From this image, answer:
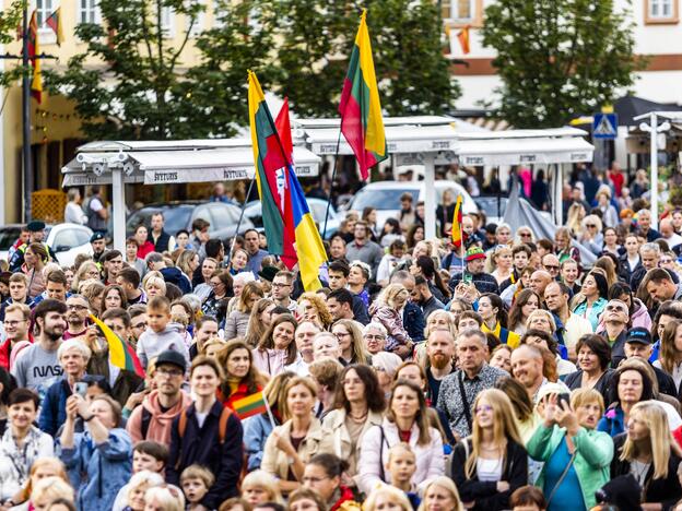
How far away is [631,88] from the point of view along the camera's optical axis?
2144 inches

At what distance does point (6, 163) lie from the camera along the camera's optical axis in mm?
41287

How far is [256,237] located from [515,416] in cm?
1153

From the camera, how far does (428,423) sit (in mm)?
10975

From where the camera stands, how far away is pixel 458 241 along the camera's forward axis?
21910 millimetres

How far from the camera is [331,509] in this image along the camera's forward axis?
10.6 m

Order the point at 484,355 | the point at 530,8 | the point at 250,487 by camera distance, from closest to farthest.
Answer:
the point at 250,487 → the point at 484,355 → the point at 530,8

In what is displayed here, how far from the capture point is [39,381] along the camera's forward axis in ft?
42.2

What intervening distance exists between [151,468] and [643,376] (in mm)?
3176

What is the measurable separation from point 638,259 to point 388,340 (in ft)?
23.3

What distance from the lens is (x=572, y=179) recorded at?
49395mm

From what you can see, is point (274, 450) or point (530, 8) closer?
point (274, 450)

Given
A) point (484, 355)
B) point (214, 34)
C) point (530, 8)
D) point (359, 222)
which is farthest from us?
point (530, 8)

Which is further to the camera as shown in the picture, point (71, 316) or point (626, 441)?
point (71, 316)

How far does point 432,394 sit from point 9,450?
3.13m

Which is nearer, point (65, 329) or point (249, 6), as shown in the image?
point (65, 329)

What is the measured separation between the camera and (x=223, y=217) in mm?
31652

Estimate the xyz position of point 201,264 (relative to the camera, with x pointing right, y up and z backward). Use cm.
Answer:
(-150, -10, -2085)

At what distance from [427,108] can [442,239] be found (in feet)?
55.8

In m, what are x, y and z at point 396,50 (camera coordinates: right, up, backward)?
(1.18, 4.38, -41.54)

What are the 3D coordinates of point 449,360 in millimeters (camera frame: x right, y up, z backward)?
(725, -704, -12965)

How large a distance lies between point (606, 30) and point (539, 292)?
2991 cm

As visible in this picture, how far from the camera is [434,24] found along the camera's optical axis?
138ft
